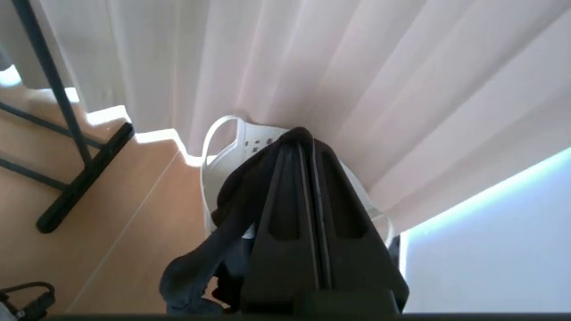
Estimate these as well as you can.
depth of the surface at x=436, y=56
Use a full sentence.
The distance from the camera to the surface at x=436, y=56 is 0.53 metres.
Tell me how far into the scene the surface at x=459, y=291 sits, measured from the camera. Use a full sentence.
The surface at x=459, y=291 has a depth from the camera of 0.68 metres.
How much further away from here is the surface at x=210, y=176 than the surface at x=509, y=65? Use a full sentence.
Behind the surface at x=509, y=65, at a greater camera distance, sits the surface at x=210, y=176, by 0.18 metres.
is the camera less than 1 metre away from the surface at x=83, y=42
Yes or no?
Yes
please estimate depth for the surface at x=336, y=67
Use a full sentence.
The camera depth at the surface at x=336, y=67 is 0.62 metres.
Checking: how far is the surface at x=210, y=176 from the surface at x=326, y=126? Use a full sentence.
The distance of the surface at x=210, y=176 from the surface at x=326, y=126 is about 0.32 metres.
